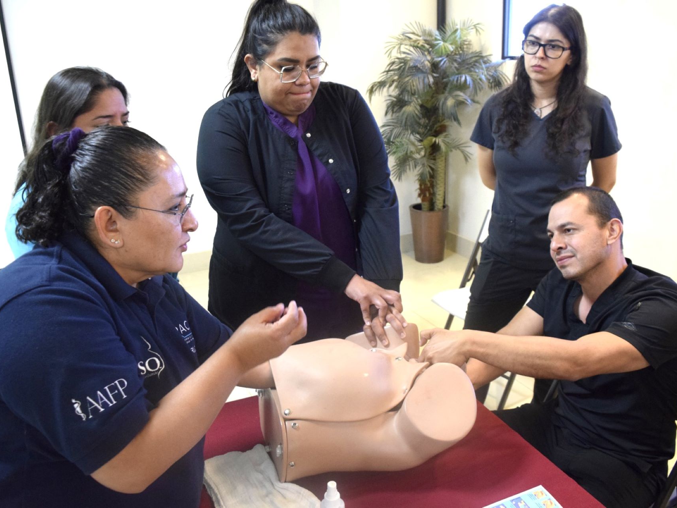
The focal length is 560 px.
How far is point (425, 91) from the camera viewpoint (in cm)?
418

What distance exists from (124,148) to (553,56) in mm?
1739

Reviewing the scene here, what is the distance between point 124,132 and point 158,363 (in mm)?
430

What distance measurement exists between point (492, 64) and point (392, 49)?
0.84m

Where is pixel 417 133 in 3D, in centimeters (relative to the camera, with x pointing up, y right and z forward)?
(96, 63, 443)

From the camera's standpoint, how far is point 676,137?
9.63 ft

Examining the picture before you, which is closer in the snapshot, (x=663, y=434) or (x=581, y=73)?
(x=663, y=434)

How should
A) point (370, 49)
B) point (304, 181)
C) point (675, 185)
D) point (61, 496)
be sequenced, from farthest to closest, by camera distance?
point (370, 49) > point (675, 185) > point (304, 181) > point (61, 496)

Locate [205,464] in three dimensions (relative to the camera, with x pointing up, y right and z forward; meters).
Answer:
(-0.49, -0.31, 1.30)

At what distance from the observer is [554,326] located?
177cm

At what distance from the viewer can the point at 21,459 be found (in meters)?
0.93

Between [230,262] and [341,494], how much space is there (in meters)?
0.88

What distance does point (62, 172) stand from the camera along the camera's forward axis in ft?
3.22

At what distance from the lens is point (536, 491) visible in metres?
1.16

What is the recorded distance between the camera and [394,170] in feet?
15.2

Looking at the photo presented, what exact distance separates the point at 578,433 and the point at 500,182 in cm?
111

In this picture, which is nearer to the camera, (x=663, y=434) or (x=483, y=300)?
(x=663, y=434)

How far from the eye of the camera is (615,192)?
3390mm

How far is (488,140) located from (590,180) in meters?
1.55

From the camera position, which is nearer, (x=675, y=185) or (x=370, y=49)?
(x=675, y=185)

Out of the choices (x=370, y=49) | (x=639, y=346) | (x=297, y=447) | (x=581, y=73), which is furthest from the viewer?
(x=370, y=49)

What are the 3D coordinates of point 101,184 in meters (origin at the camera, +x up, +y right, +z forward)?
(0.12, -0.40, 0.96)

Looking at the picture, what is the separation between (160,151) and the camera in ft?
3.37
